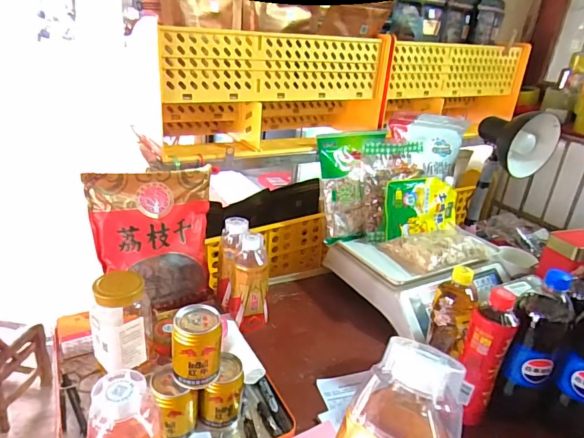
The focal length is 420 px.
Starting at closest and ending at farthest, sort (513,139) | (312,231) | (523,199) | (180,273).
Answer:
(180,273) < (513,139) < (312,231) < (523,199)

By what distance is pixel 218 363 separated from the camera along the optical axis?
54.2 centimetres

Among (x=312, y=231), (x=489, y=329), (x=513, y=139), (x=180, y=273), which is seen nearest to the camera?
(x=489, y=329)

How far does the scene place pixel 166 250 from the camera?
27.96 inches

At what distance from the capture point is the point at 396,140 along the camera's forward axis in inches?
34.88

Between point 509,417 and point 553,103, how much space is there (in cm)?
78.1

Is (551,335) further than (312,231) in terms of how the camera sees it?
No

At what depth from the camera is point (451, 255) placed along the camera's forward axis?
0.79 metres

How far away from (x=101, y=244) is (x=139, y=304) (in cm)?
12.5

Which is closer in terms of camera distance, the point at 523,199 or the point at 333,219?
the point at 333,219

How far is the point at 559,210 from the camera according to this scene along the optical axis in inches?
39.98

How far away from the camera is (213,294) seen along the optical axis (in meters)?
0.81

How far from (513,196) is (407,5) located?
0.57 metres

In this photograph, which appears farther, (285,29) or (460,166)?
(460,166)

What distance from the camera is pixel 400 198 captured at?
84.1 centimetres

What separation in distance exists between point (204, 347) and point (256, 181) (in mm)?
2456

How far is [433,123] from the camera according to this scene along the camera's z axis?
36.27 inches

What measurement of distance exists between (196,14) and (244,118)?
20.0 centimetres

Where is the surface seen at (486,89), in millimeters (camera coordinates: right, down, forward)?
(445, -297, 983)

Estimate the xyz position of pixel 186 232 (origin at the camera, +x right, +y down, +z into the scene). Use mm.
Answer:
(-186, 24, 739)

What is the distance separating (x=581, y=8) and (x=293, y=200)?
0.83m

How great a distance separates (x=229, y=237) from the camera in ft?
2.50

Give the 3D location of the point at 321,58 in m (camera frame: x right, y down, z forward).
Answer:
(0.055, -0.296, 0.788)
